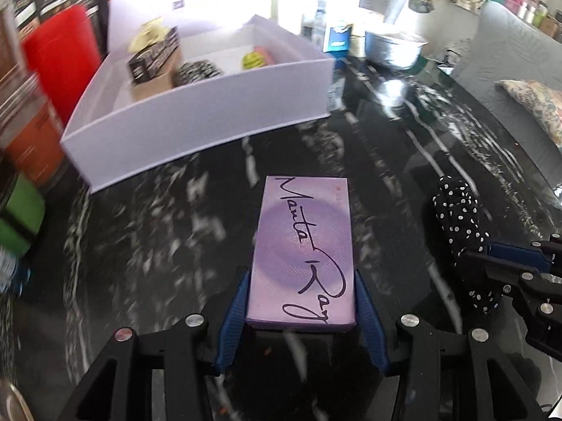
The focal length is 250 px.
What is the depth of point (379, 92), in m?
0.26
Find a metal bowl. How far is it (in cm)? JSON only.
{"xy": [393, 49], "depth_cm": 25.7}
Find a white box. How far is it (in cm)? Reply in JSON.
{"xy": [115, 138], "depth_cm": 13.7}
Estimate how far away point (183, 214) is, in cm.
15.2
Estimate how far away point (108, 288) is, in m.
0.12
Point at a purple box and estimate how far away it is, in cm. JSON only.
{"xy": [301, 287], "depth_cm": 11.0}
